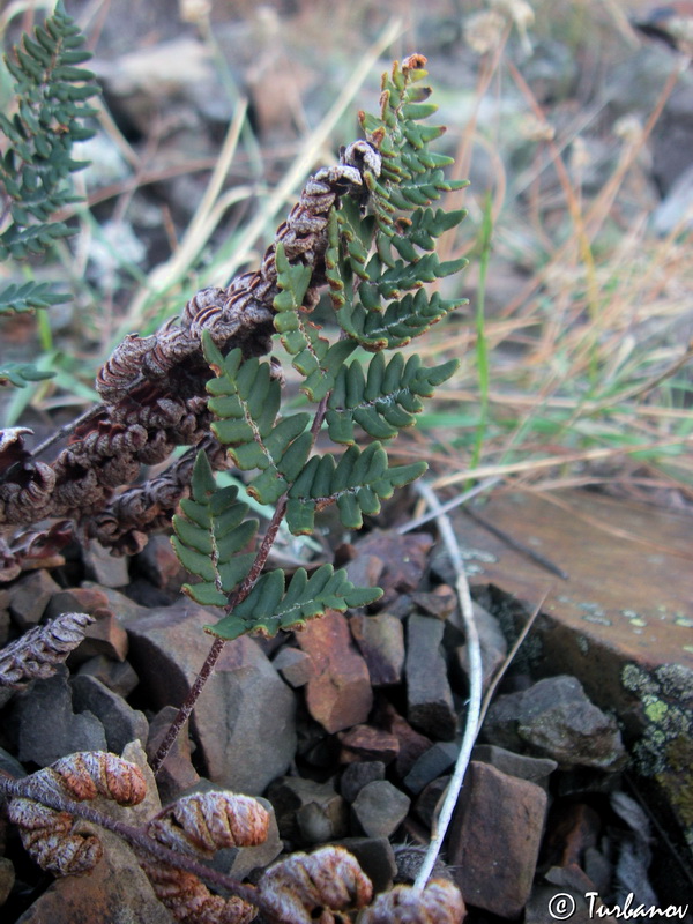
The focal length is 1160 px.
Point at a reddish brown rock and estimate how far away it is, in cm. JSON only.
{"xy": [497, 839], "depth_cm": 20.1}
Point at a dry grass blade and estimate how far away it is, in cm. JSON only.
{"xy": [472, 687], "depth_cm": 22.3}
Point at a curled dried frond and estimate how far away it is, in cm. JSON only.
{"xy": [210, 822], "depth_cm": 16.9}
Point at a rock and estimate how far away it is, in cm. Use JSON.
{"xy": [225, 699], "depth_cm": 21.2}
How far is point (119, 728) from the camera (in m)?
0.200
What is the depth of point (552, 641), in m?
0.242
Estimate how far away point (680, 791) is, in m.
0.215
